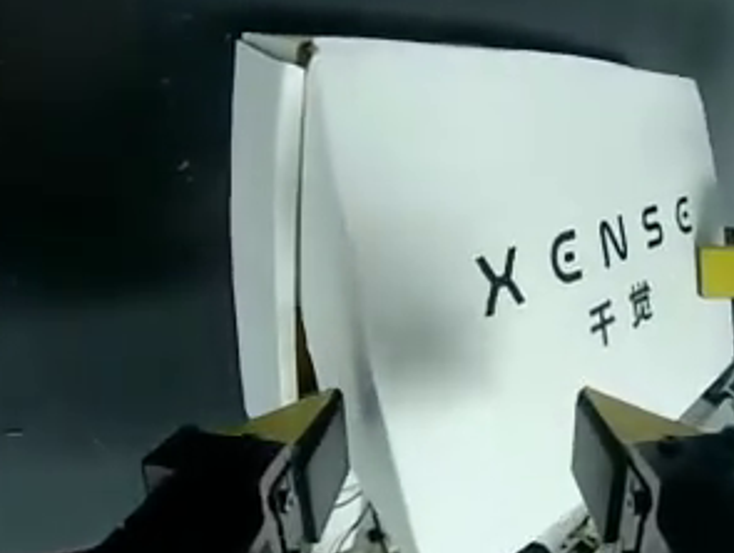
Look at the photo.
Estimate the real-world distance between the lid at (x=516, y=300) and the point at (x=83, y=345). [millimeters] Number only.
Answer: 134
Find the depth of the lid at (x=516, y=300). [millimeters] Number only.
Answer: 137
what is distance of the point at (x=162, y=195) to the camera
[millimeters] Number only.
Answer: 143
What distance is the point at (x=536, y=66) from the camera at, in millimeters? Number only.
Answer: 137
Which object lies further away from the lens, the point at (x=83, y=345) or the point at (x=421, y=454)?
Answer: point at (x=83, y=345)
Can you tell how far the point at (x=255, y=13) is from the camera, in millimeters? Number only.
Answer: 129
